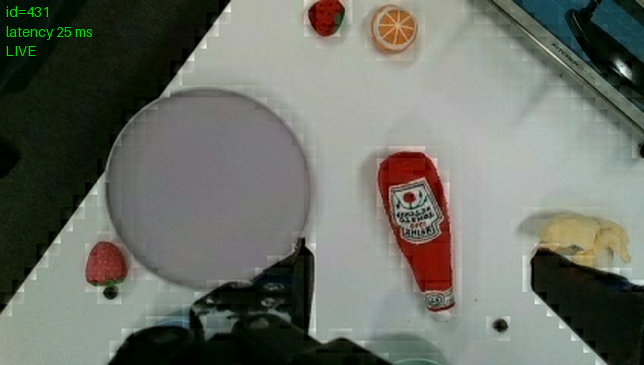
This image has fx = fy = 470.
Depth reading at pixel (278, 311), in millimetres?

Looks like 109mm.

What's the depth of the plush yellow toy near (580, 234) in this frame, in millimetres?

Estimated at 495mm.

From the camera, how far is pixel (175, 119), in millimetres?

Approximately 522mm.

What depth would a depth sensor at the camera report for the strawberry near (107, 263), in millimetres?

It's roughly 519mm from the lens.

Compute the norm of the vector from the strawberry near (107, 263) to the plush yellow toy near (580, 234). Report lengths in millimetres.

roughly 513mm

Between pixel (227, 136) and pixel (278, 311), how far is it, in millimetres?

~433mm

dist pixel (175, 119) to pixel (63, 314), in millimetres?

approx 251mm

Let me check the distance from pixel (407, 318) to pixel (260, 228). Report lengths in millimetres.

About 190mm apart.

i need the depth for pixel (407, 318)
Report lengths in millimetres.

Around 514mm.

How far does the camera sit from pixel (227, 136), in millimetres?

Depth: 523mm.

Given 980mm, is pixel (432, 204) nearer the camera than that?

Yep

